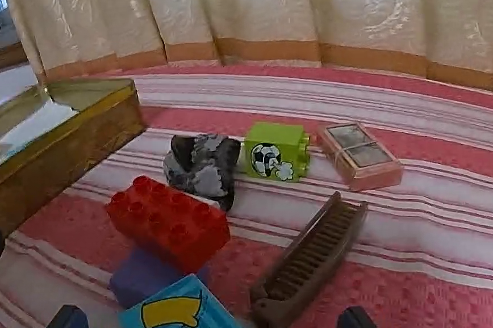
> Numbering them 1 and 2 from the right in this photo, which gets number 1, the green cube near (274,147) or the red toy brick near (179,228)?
the green cube
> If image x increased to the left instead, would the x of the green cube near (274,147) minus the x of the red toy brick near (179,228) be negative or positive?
negative
